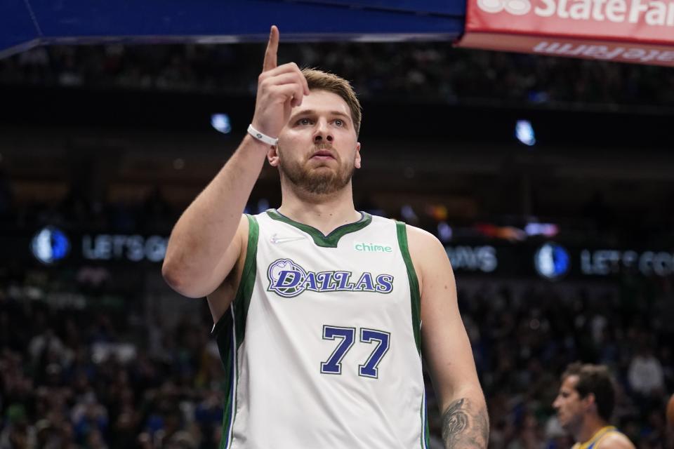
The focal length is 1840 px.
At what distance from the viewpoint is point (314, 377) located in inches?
206

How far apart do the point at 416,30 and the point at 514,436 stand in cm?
1717

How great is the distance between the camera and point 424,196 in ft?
183

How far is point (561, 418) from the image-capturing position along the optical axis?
39.6ft

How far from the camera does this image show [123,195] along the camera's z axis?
174 ft

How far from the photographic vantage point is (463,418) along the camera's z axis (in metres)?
5.36

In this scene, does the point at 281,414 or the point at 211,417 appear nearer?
the point at 281,414

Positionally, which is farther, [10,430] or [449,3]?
[10,430]

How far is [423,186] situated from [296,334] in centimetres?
4895

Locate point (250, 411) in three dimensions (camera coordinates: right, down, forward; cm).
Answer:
(-25, 54, 529)

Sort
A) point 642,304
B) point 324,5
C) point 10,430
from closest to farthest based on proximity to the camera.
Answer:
point 324,5 → point 10,430 → point 642,304

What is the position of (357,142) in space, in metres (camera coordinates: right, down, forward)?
(0.07, -0.27, 6.01)

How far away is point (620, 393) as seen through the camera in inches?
1192

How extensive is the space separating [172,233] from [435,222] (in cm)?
3545

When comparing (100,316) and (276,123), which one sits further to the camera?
(100,316)

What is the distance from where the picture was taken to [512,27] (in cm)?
816

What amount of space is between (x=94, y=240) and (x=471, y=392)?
3234cm

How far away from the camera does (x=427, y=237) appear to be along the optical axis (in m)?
6.14

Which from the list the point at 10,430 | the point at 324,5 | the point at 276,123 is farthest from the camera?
the point at 10,430

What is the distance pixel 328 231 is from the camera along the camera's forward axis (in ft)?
19.4

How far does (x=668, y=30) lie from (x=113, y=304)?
91.6 feet

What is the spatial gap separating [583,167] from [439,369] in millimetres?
43774

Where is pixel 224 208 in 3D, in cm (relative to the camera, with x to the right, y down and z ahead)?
(-30, -4, 495)
